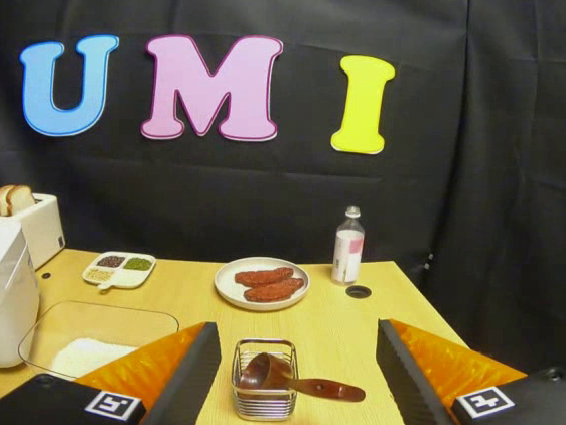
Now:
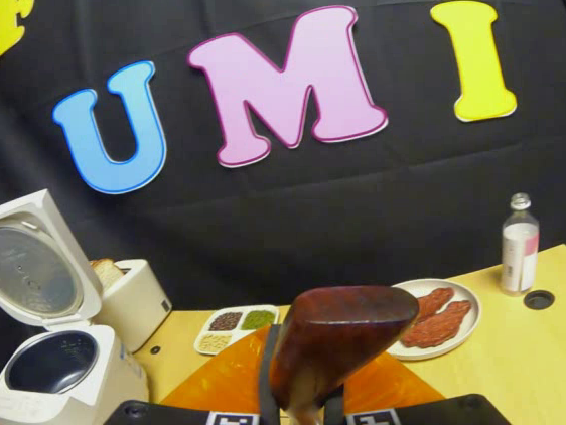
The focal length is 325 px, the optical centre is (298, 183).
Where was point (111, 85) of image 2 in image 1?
[79, 45]
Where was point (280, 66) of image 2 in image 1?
[212, 72]
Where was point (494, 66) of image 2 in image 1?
[375, 114]
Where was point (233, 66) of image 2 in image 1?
[177, 61]
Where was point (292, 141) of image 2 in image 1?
[201, 130]
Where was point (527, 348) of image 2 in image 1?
[338, 316]
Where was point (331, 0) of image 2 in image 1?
[269, 32]
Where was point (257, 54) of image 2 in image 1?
[198, 57]
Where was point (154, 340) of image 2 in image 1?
[47, 268]
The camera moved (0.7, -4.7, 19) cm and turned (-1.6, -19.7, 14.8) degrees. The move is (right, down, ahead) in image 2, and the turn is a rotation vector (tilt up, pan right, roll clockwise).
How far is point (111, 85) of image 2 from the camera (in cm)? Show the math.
Same point in image 1: (79, 45)
Lens distortion: too large to triangulate
Estimated depth: about 64.4 cm
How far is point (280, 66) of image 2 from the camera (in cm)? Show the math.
Same point in image 1: (212, 72)
Lens distortion: too large to triangulate
Estimated depth: about 62.9 cm
